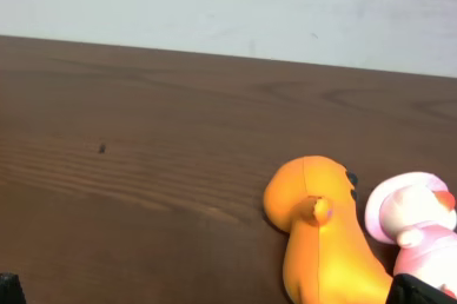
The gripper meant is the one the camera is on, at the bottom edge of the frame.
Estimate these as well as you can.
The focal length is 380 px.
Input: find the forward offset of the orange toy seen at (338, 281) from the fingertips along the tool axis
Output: ~9.8 centimeters
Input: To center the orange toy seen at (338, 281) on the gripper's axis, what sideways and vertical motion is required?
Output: right 8.2 centimeters, down 8.9 centimeters
